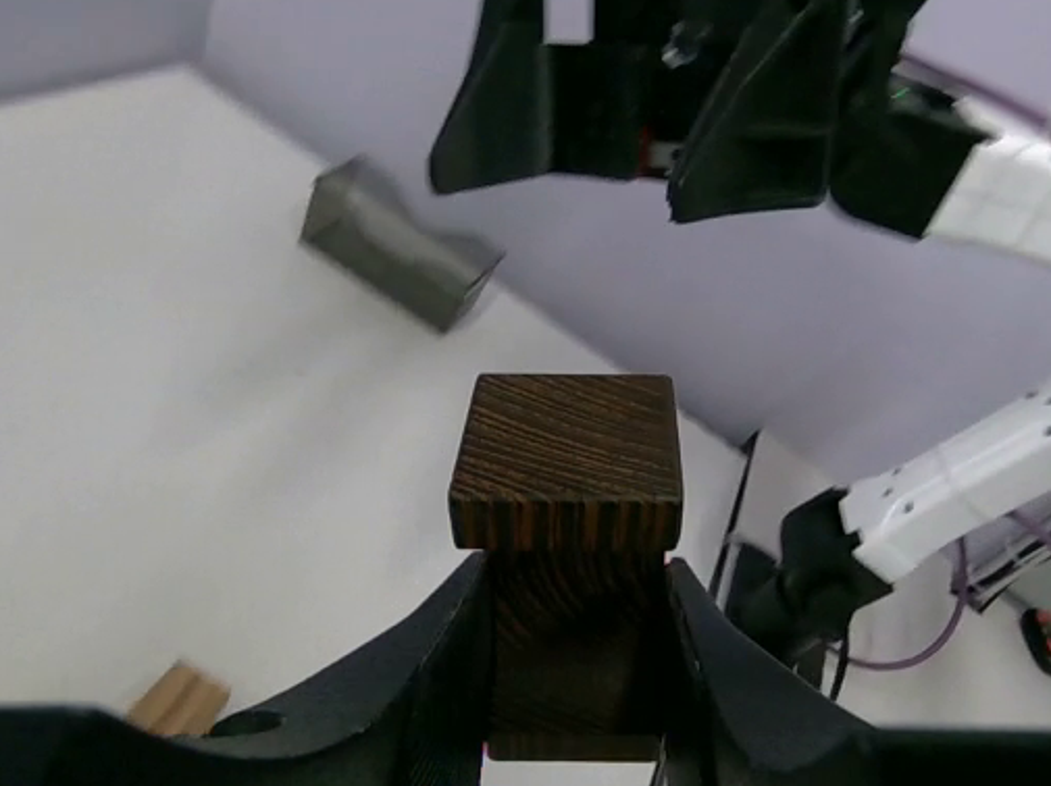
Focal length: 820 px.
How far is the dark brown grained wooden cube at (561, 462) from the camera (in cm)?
10.8
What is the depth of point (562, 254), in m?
0.842
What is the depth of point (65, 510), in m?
0.463
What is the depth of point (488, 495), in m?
0.104
